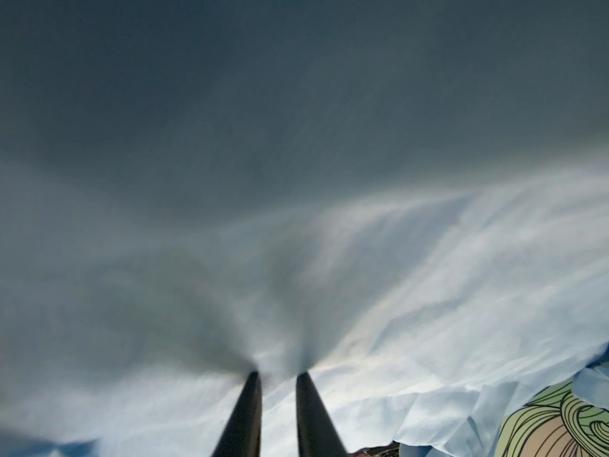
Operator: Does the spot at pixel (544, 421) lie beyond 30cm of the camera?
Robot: Yes.
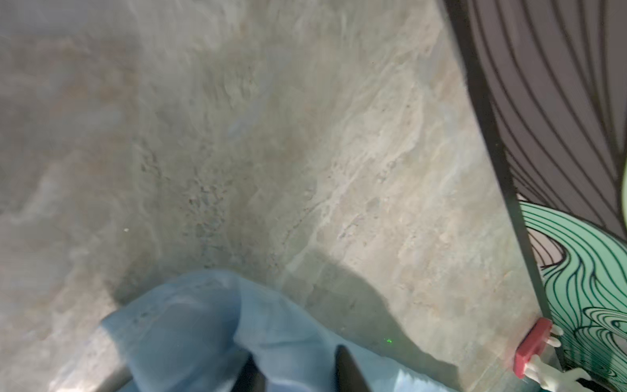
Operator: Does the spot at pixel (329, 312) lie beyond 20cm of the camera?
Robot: No.
